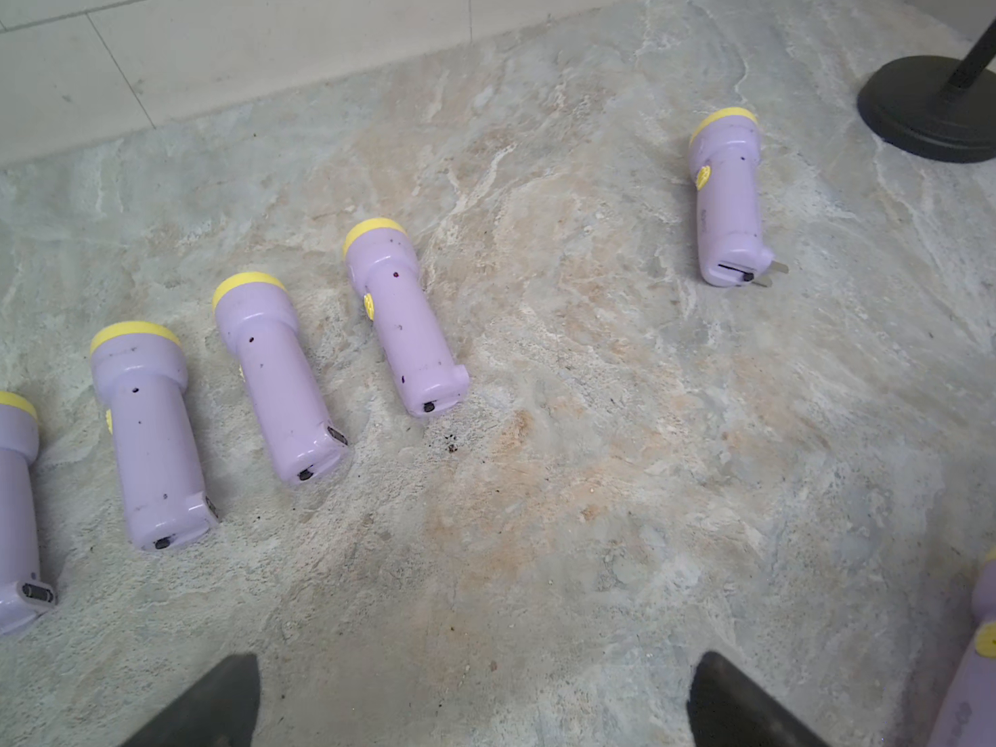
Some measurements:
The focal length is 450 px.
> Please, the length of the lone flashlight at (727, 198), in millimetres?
approximately 124 millimetres
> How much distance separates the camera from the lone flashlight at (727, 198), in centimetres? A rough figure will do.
approximately 29 centimetres
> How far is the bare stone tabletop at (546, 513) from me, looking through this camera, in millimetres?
approximately 242 millimetres
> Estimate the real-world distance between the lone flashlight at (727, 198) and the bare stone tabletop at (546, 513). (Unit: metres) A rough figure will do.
approximately 0.23 metres
